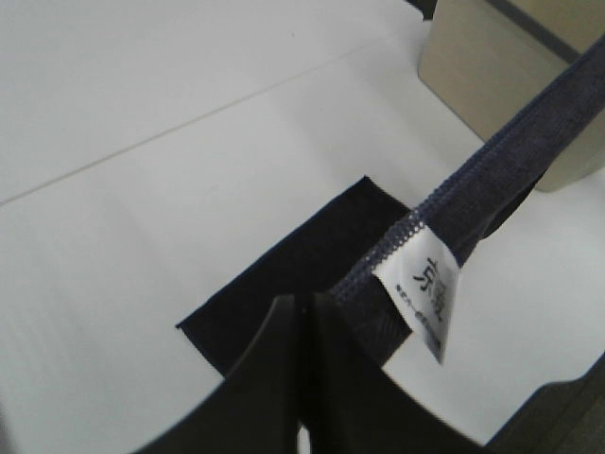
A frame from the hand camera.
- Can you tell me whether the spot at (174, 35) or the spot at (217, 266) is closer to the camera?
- The spot at (217, 266)
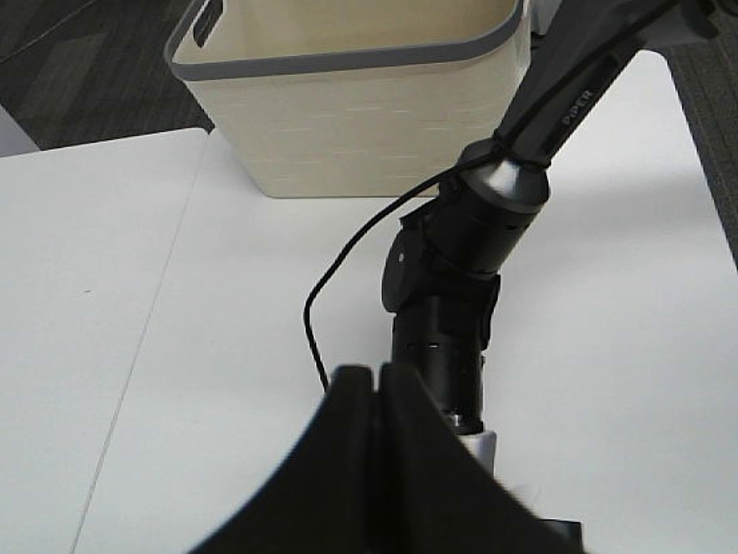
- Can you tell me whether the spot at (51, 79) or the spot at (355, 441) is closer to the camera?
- The spot at (355, 441)
